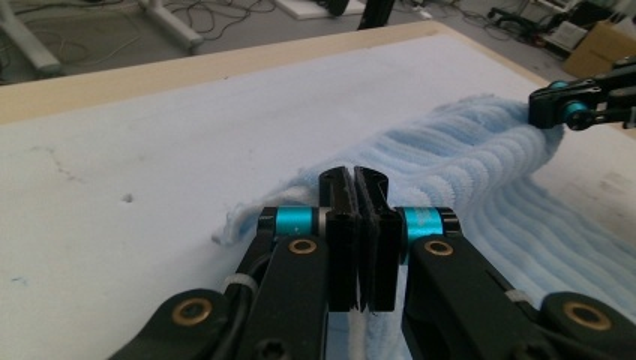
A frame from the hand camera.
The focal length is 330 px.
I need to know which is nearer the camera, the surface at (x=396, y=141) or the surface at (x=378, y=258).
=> the surface at (x=378, y=258)
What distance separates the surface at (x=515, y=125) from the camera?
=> 0.235 m
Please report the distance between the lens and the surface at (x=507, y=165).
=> 0.204 m
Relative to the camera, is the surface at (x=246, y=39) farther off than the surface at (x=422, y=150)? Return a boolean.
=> true
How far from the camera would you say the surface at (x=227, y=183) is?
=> 0.211 m
